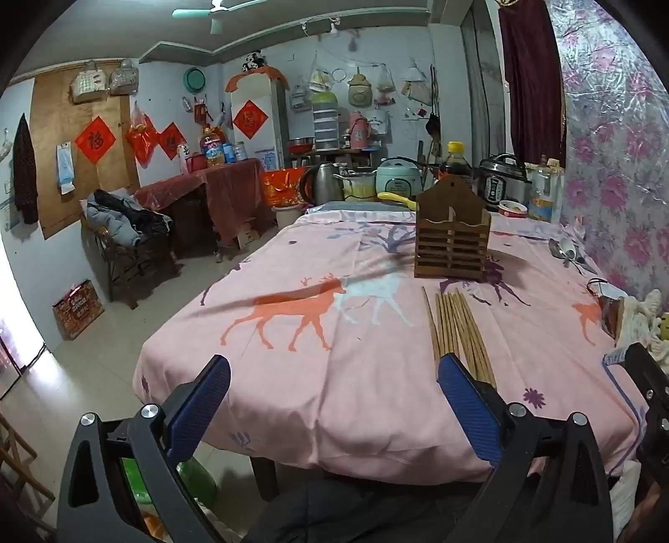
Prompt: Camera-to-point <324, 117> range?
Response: The camera is 2.00 metres from point <324, 117>.

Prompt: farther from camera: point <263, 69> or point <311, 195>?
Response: Point <263, 69> is the farther one.

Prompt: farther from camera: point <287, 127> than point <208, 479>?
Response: Yes

